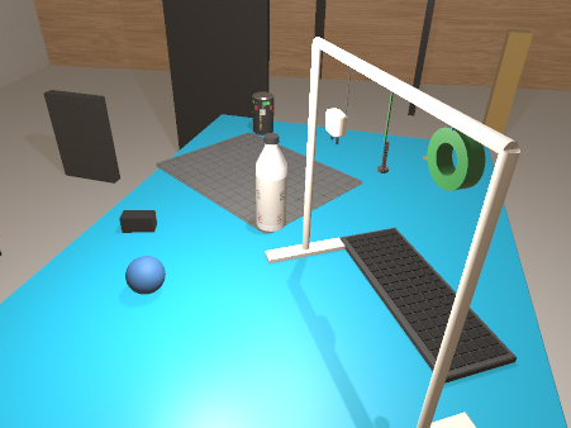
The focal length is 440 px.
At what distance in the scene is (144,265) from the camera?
2.447 ft

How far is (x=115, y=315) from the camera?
735mm

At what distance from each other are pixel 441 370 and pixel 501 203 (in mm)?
210

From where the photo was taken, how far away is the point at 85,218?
2.140m

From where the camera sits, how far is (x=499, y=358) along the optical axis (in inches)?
26.01

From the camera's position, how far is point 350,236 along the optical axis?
3.007 ft

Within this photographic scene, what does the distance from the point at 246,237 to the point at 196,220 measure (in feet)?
0.419

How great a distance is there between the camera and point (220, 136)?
4.528 ft

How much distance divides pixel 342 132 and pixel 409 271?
335 mm

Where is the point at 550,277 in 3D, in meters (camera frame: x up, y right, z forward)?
(-0.264, 1.101, 1.843)

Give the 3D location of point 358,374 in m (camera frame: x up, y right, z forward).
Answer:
(-0.233, 0.107, 0.649)

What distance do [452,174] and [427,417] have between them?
0.295m

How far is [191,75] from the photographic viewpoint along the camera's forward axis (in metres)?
2.386

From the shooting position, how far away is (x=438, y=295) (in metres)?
0.768

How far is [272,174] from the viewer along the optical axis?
87.2 centimetres

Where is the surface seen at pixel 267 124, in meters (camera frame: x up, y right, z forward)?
(0.280, -0.056, 1.372)

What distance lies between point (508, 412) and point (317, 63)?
567mm
